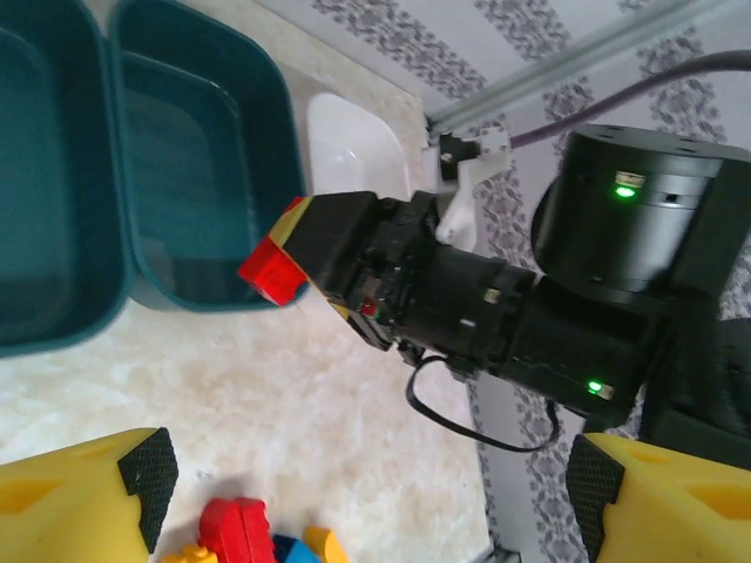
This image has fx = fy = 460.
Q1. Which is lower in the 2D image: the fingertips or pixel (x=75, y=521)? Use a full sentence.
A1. In the 2D image, pixel (x=75, y=521) appears lower than the fingertips.

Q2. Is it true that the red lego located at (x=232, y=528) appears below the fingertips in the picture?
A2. Yes.

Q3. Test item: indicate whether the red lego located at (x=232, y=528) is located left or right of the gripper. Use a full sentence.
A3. With the gripper as reference, the red lego located at (x=232, y=528) sits to the left.

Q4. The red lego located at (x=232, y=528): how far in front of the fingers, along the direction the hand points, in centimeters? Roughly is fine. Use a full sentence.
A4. The forward offset of the red lego located at (x=232, y=528) from the gripper's fingertips along the tool axis is 16 cm.

